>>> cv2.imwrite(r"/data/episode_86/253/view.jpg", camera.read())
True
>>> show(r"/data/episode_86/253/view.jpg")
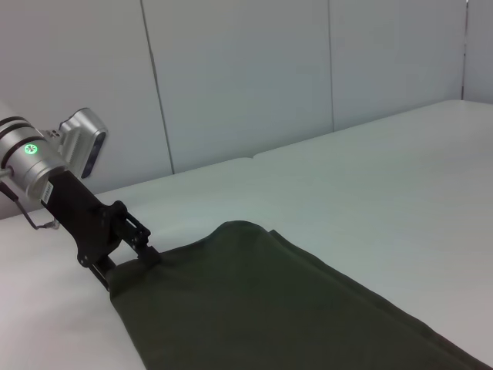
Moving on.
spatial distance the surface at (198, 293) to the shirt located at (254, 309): 0.071 metres.
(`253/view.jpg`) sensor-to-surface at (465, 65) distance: 1.127 metres.
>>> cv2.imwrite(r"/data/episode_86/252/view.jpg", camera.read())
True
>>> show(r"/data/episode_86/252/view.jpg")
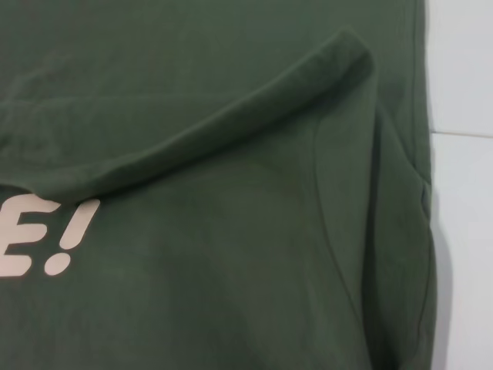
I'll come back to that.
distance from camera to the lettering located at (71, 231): 0.254 metres.
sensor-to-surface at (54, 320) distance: 0.222 metres.
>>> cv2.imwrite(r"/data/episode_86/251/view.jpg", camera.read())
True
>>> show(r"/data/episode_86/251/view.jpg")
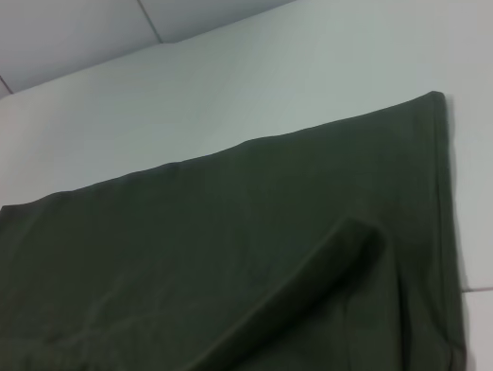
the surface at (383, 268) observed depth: 0.359 metres.
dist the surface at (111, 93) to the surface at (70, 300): 0.440 metres.
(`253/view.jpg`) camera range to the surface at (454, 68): 1.131 metres.
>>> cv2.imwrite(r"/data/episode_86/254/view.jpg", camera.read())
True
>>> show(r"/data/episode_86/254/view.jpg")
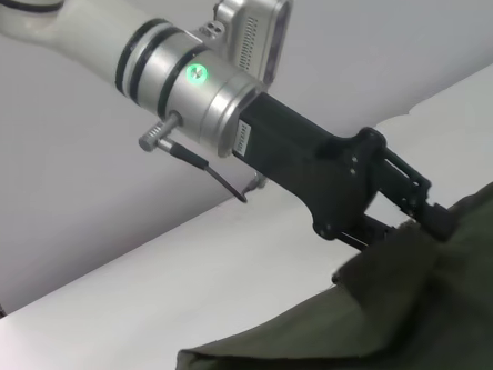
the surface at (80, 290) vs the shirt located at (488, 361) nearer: The shirt located at (488, 361).
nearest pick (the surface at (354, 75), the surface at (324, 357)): The surface at (324, 357).
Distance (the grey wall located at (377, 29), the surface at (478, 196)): 0.367 metres.
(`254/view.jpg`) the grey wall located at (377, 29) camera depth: 0.856 metres.
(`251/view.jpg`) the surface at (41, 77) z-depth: 1.053 metres.
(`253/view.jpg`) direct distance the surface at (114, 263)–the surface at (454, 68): 0.953 metres.
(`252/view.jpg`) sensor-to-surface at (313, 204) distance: 0.242 metres.
